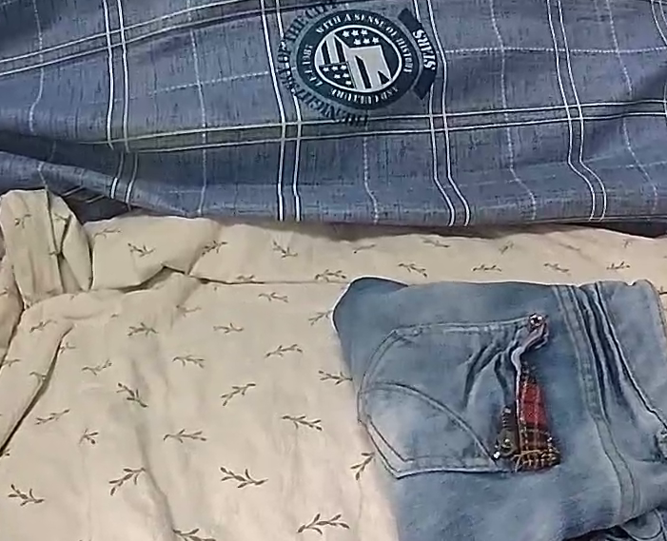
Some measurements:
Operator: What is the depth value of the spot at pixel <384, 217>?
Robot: 538 millimeters
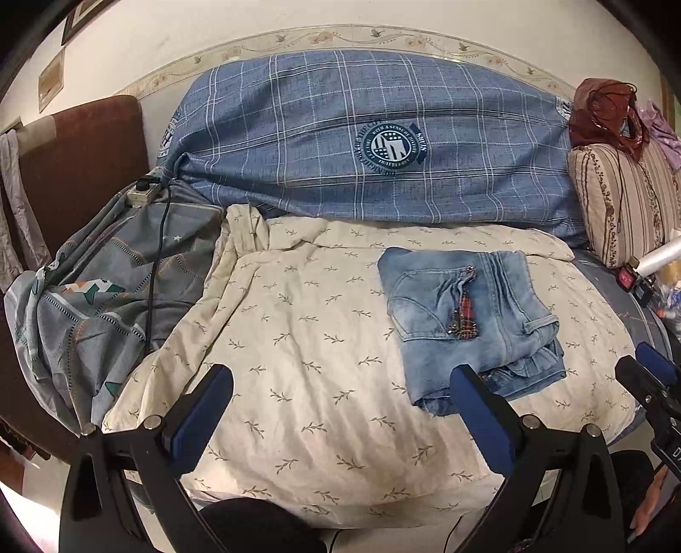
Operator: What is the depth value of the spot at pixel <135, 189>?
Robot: 433 millimeters
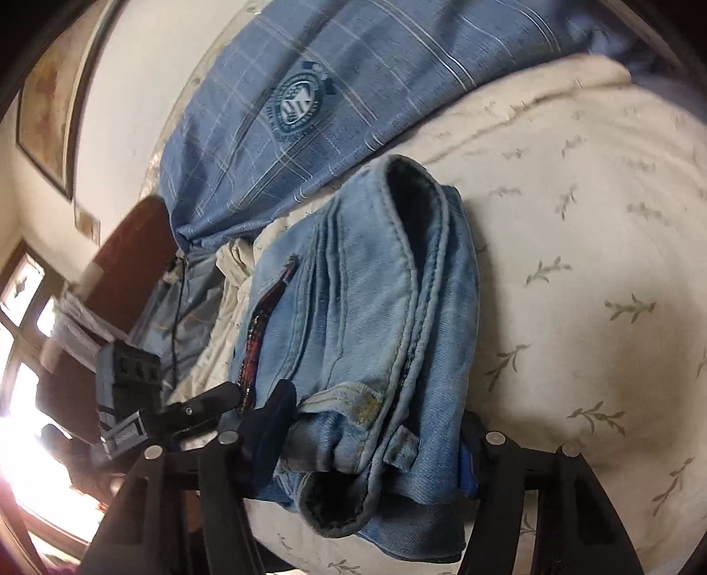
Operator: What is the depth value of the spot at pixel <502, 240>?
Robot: 144 millimeters
